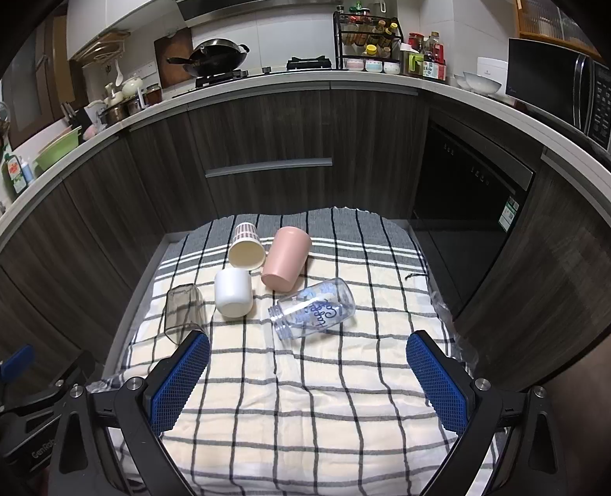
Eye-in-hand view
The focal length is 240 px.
Say the depth of the dishwasher. I need it in cm. Round it. Number only. 61
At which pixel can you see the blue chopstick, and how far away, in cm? blue chopstick not visible
white cup visible? yes
At what distance from the camera does point (385, 107) appear in cm? Round it. Number only. 81
Can the camera see the cloth right now? yes
